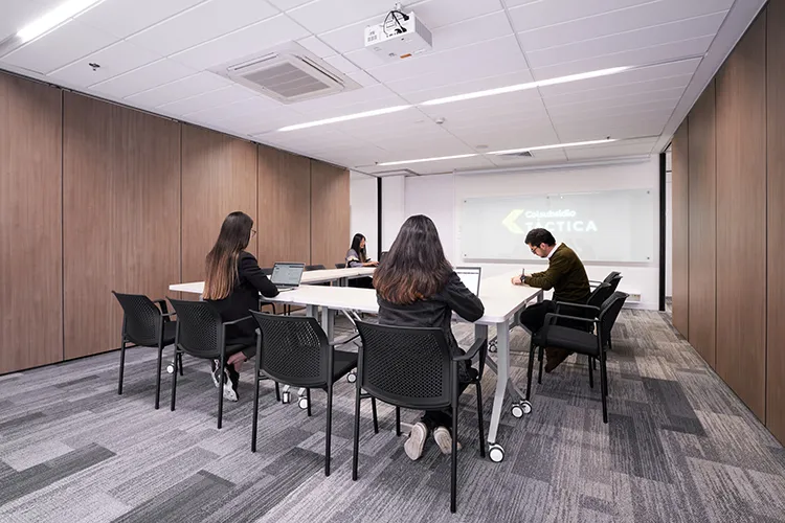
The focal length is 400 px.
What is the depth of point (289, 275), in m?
3.602
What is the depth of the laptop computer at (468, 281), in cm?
281.4
